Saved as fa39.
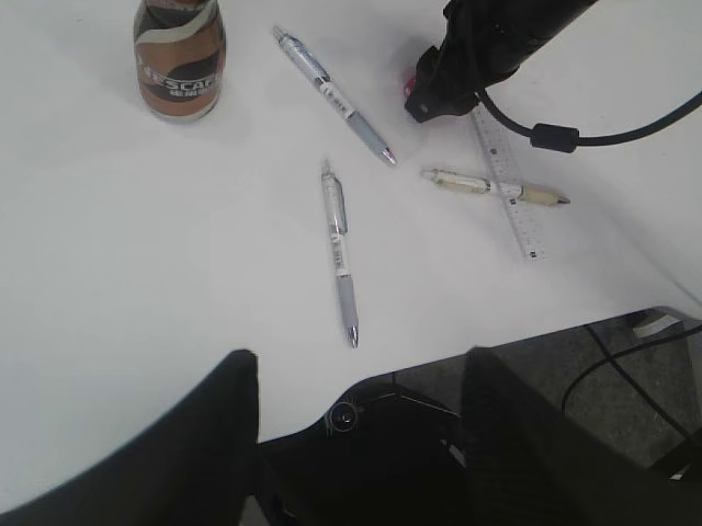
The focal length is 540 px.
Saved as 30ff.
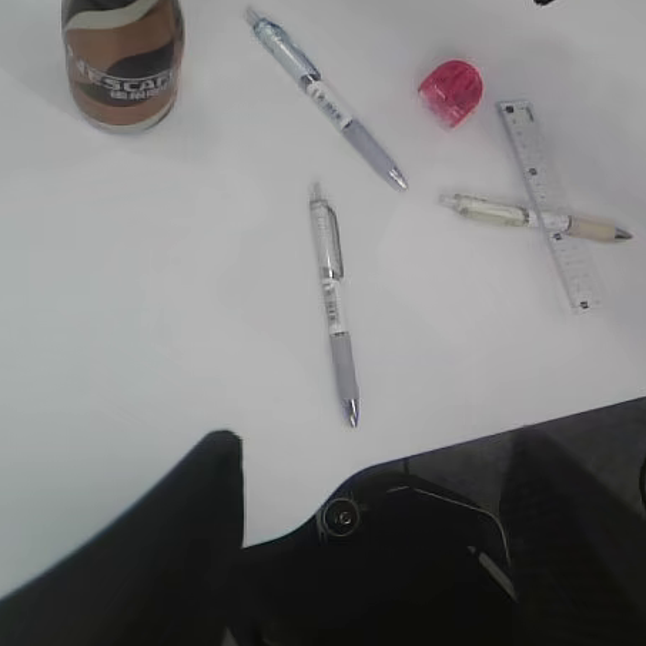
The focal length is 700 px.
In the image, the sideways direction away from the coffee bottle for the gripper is right.
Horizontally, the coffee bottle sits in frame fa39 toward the left.
